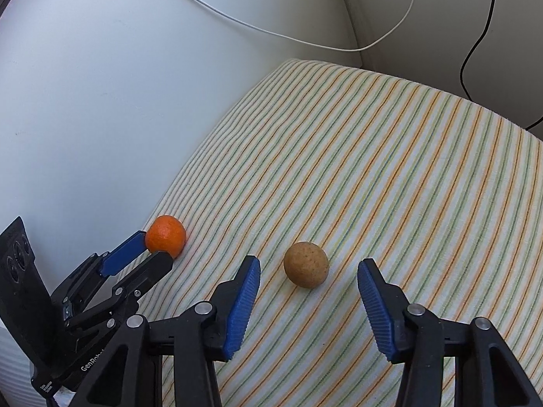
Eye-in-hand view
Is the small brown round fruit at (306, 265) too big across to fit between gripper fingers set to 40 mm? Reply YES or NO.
NO

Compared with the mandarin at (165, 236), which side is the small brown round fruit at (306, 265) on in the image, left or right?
Right

